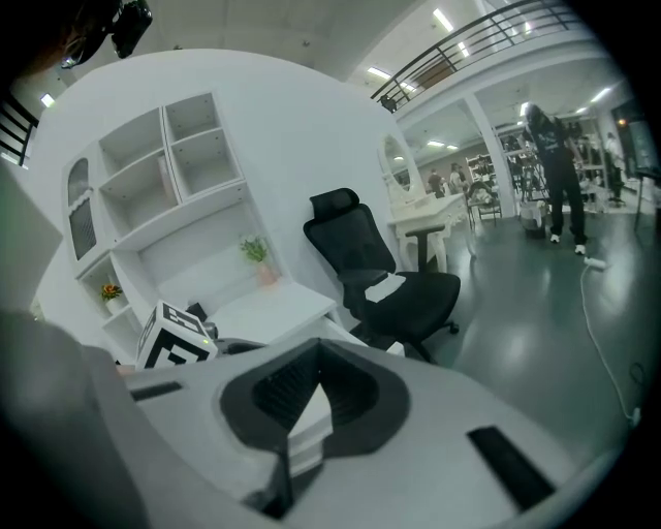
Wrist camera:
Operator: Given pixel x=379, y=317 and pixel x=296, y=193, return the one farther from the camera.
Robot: Pixel x=296, y=193, by depth.
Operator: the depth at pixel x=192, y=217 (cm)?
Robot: 63.2cm, roughly.
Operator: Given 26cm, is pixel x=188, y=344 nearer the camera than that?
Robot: Yes
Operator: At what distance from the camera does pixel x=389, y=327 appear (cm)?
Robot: Looks like 64.1cm.
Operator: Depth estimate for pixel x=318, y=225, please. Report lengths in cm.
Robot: The depth is 92.9cm.
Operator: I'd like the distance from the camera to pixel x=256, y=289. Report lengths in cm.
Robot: The camera is 81.9cm from pixel x=256, y=289.
